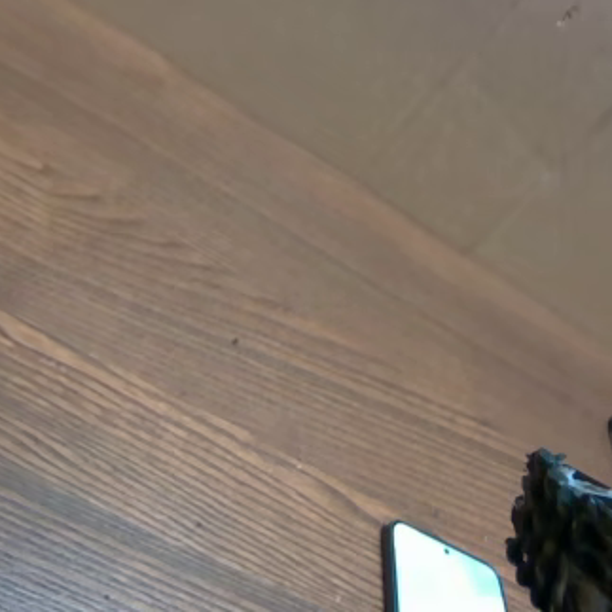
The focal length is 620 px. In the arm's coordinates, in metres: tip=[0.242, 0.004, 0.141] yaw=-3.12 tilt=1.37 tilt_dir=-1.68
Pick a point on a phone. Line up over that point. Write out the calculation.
Phone: pixel (438, 580)
Where the gripper would land: below the picture
Offset right in the picture: about 0.213 m
Offset up in the picture: about 0.087 m
Picture right, in the arm's axes = (cos(yaw), sin(yaw)) = (cos(-3.12), sin(-3.12)) = (-1.000, -0.022)
Picture up, in the arm's axes = (-sin(yaw), cos(yaw)) = (0.022, -1.000)
Move = offset right * picture right + offset up * picture up = 0.213 * (-1.000, -0.022) + 0.087 * (0.022, -1.000) = (-0.211, -0.092) m
Target = tip + move = (0.242, 0.004) + (-0.211, -0.092) = (0.031, -0.088) m
Length of the move = sqrt((-0.211)^2 + (-0.092)^2) = 0.230 m
Lined up before moving (within 0.02 m)? 0.230 >= 0.02, so no
